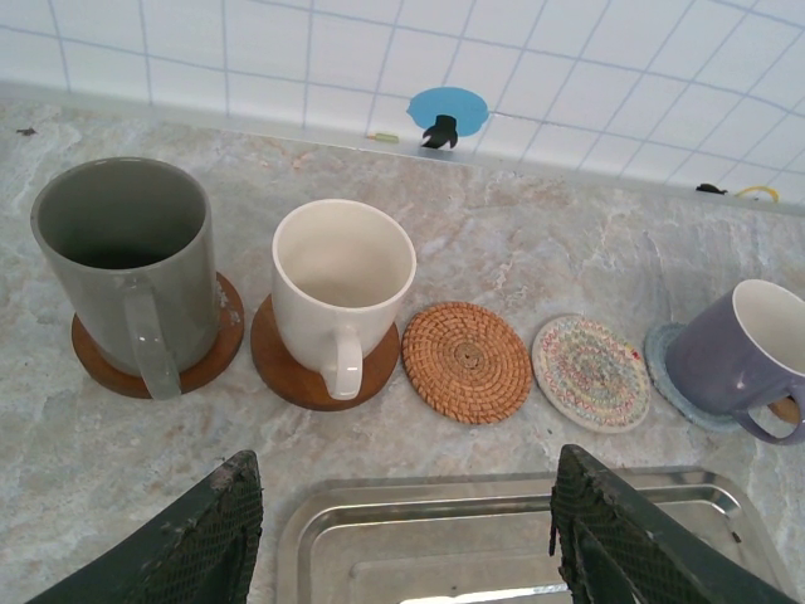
The grey mug at column 126, row 252 is the destination. Which way should the purple mug at column 749, row 359 be pushed: left or right?
left

Would a person carrying the grey mug at column 126, row 252 over to the white mug at column 342, row 277 have to move it toward the right or the left side of the photo?
right

Does a 6 inches forward stroke of the gripper leave the fingertips short of the purple mug at column 749, row 359? Reply YES or NO.
YES.

Picture the gripper moving 20 inches forward the way it points: would its fingertips end up short of the white mug at column 342, row 277? Reply YES or NO.
NO.

